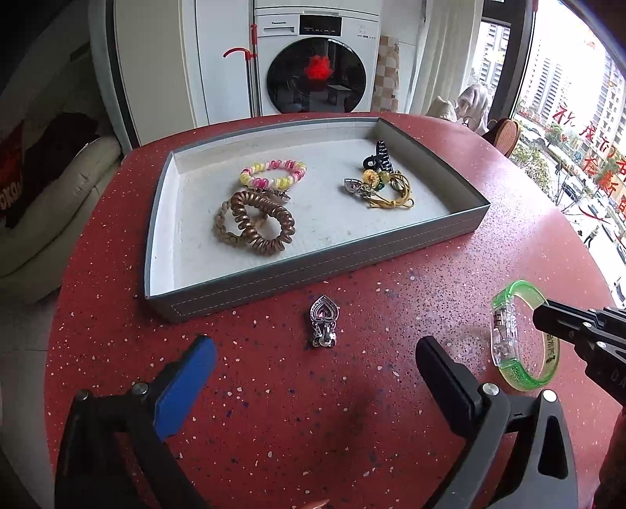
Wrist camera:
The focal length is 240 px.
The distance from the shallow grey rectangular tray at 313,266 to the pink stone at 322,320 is 3.4 cm.
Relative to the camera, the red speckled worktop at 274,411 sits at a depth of 11.9 cm.
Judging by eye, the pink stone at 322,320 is 14.9 cm from the camera.
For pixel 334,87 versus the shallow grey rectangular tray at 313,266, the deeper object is pixel 334,87.
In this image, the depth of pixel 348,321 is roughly 15.4 cm.
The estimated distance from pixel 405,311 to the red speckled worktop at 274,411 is 10.8 cm.
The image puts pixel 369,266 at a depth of 18.1 cm.
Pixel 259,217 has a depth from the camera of 19.7 cm.
